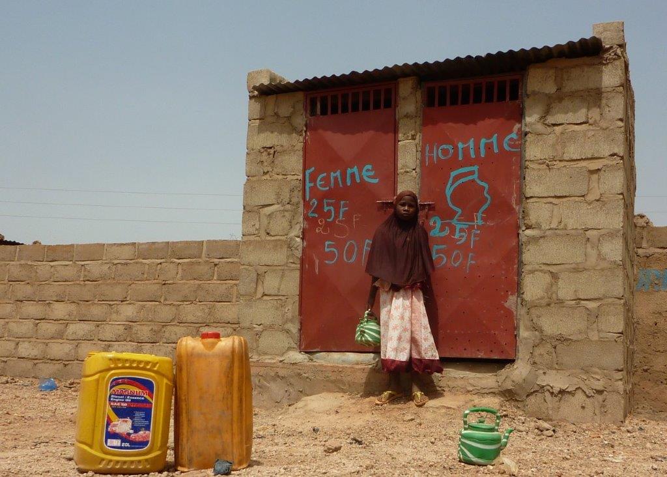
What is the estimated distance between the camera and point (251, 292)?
7141mm

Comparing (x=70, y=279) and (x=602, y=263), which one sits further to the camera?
(x=70, y=279)

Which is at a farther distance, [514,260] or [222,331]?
[222,331]

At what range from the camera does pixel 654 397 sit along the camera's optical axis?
689 centimetres

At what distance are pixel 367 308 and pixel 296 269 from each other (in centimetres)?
90

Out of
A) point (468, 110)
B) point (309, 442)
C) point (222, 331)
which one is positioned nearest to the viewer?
point (309, 442)

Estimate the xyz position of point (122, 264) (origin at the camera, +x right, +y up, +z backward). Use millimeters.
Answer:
(-2430, -297, -8500)

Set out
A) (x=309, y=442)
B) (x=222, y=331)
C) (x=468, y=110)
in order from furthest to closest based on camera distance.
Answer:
(x=222, y=331) > (x=468, y=110) > (x=309, y=442)

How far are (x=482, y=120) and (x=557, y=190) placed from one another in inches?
35.4

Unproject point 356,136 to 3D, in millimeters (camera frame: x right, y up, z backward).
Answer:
(215, 946, -6844)

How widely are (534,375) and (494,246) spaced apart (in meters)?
1.11

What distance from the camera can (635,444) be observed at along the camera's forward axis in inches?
209

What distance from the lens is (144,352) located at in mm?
8266

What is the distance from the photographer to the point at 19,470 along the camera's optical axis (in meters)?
4.35

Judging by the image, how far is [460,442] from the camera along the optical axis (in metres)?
4.61

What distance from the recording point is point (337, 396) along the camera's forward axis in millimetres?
6574

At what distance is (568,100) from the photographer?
6184mm

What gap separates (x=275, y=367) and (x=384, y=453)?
2177mm

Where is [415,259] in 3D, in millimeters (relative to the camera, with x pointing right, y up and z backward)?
(690, -179, -6219)

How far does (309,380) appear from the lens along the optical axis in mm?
6766

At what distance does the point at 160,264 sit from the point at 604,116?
4.88 metres

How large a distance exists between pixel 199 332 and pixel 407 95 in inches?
132
